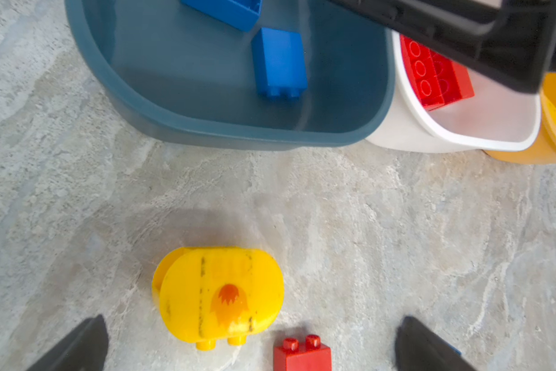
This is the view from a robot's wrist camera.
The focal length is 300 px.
Question: How far should the hand move laterally to line up with the small red lego located at 300,362?
Answer: Right by 3.0 cm

Question: In the gripper's own coordinates, how far up or down is the small red lego located at 300,362 from its approach axis?
Answer: Down by 8.7 cm

Question: How far does the hand need to go straight ahead to be even with the small red lego located at 300,362?
Answer: 4.5 cm

